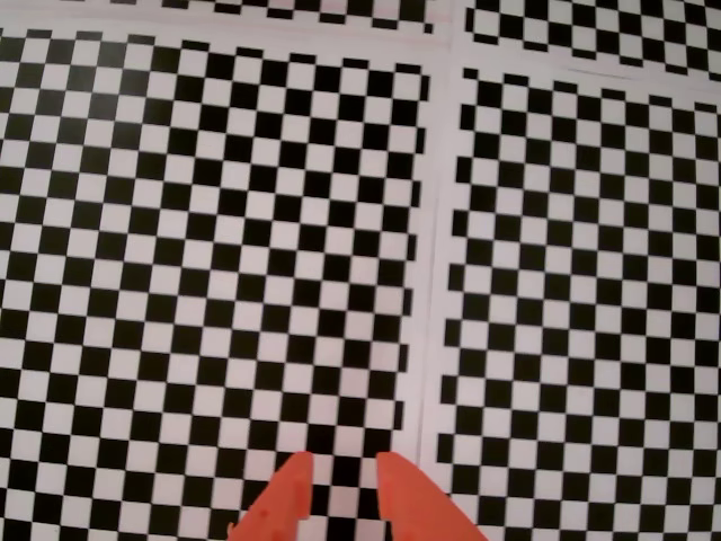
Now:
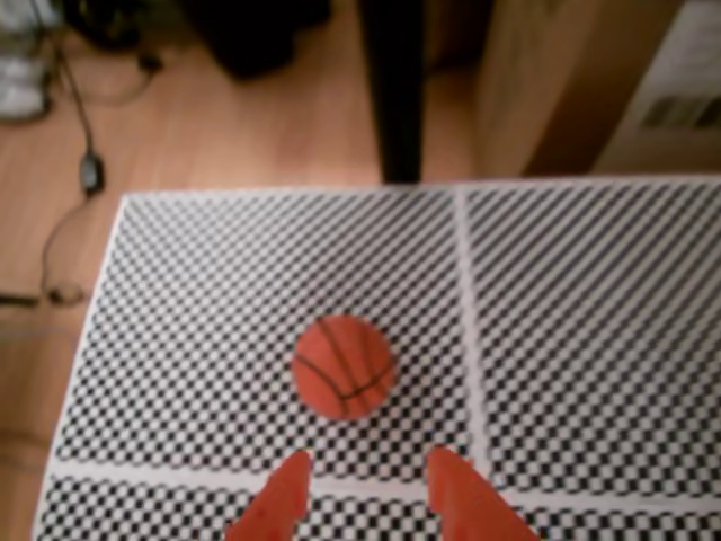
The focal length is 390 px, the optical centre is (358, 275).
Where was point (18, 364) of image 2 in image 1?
out of view
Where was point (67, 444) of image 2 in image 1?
out of view
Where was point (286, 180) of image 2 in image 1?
out of view
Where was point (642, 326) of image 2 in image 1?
out of view
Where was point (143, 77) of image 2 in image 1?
out of view
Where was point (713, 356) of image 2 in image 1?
out of view
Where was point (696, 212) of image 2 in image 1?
out of view
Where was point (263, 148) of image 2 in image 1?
out of view
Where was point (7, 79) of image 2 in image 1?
out of view
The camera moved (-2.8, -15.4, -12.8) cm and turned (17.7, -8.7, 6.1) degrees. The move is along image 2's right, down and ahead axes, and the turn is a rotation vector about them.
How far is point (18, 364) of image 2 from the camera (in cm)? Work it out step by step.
Same point in image 1: out of view, so can't triangulate
Depth: about 89.8 cm
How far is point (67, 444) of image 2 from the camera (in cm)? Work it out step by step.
Same point in image 1: out of view, so can't triangulate
Depth: about 24.4 cm
